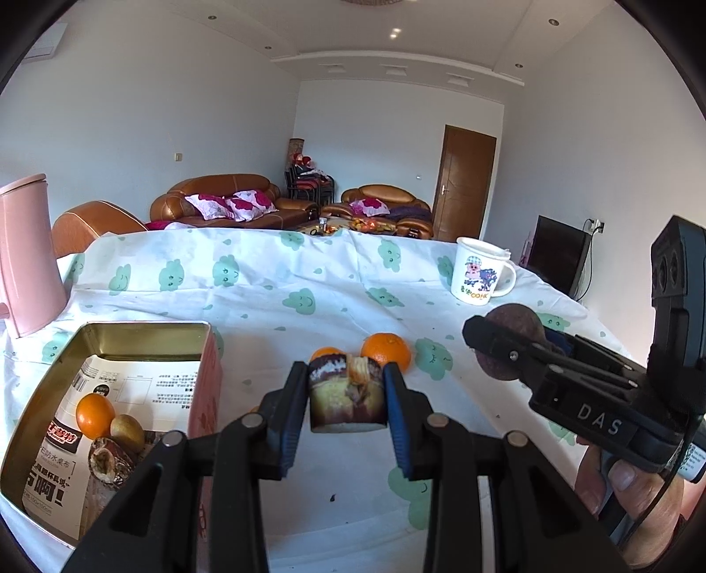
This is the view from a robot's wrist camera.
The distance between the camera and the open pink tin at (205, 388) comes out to 0.16 m.
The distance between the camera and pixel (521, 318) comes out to 0.13 m.
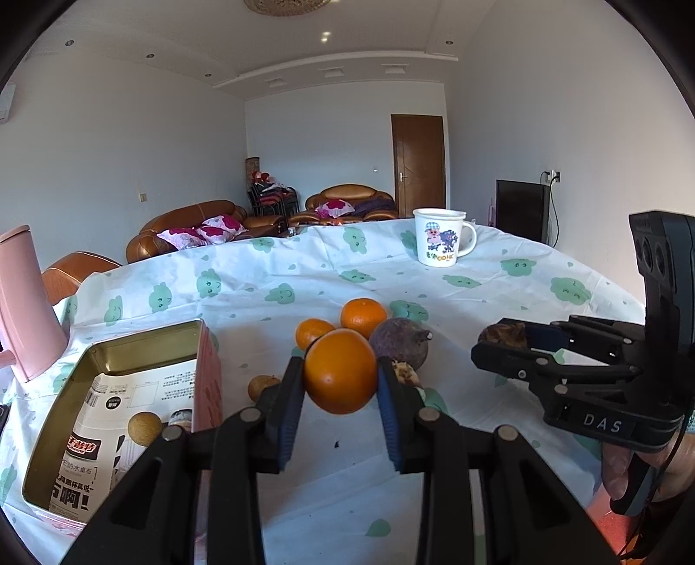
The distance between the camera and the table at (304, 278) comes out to 0.41 m.
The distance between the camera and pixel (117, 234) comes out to 1.90 m.
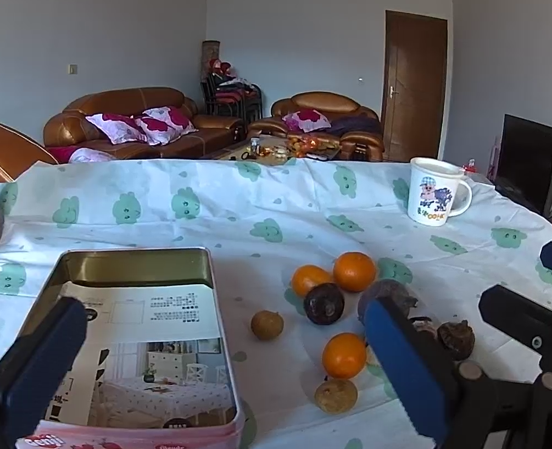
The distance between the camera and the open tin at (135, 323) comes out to 0.27 m.
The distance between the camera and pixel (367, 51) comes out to 3.94 m.
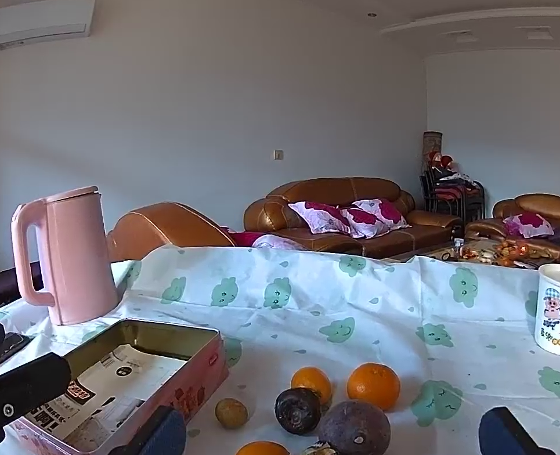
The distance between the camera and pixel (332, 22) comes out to 3.48 m.
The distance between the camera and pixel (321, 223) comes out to 2.70 m.
